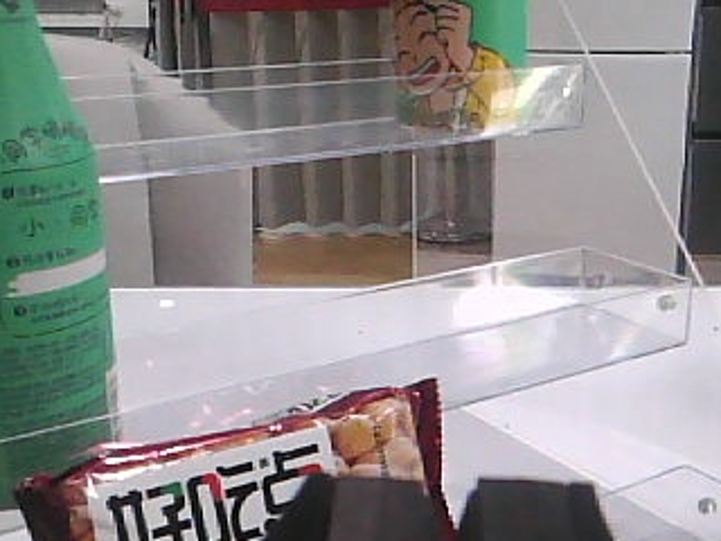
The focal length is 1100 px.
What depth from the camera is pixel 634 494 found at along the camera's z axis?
57.5 cm

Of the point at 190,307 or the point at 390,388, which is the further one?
the point at 190,307

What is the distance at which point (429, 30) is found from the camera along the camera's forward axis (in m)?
0.512

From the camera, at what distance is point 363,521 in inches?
4.02

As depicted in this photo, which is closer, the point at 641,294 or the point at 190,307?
the point at 641,294

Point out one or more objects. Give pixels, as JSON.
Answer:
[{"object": "clear acrylic shelf", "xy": [291, 346]}, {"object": "maroon-brown snack packet", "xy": [246, 535]}]

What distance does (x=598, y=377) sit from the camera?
2.446ft

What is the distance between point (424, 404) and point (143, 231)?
4.363ft

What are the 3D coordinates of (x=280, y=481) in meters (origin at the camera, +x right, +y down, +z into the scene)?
(-0.026, 0.068, 0.355)

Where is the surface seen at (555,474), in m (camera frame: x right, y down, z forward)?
(0.108, 0.114, 0.606)

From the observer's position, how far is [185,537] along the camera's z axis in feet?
1.109

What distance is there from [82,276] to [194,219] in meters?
1.332

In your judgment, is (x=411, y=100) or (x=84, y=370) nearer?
(x=84, y=370)

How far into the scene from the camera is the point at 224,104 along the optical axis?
0.459 meters

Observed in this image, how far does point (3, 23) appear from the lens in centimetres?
34.2

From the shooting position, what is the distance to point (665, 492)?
0.577 meters

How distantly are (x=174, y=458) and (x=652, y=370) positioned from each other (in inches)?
19.01
